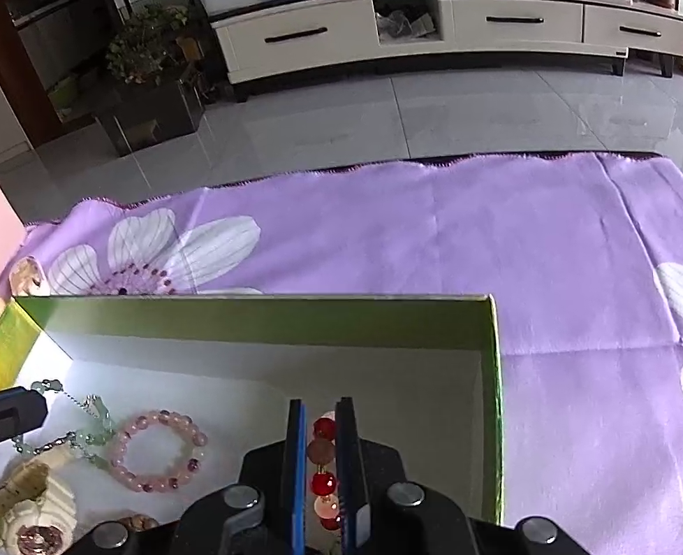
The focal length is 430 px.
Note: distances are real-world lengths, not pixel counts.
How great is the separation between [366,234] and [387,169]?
0.082m

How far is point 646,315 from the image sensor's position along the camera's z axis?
0.215 m

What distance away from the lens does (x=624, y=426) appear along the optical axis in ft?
0.574

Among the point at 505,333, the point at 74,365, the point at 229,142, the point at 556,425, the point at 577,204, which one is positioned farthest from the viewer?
the point at 229,142

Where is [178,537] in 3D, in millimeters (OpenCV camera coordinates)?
(-29, 46, 63)

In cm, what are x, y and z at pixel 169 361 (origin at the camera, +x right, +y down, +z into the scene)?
(-9.9, 4.8, 23.1)

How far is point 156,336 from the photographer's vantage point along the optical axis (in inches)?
8.37

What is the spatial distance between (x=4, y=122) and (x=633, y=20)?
3.243 metres

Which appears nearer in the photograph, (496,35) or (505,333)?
(505,333)

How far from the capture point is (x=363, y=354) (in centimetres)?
19.3

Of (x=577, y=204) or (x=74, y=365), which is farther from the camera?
(x=577, y=204)

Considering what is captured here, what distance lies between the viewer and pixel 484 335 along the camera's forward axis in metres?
0.163

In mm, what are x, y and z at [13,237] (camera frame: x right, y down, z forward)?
(-374, -52, 387)

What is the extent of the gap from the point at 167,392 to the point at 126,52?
175.5 cm

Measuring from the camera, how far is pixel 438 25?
4.586 feet

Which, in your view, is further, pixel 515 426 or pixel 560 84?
pixel 560 84

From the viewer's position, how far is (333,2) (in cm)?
131.7

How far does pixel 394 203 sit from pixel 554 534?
279 mm

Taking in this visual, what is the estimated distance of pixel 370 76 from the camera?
5.247 ft

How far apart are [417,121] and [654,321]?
1.202 m

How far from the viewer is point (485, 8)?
130.1 cm

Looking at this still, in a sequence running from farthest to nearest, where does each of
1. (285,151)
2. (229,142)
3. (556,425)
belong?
(229,142), (285,151), (556,425)

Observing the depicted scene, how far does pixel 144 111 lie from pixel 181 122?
0.506 feet
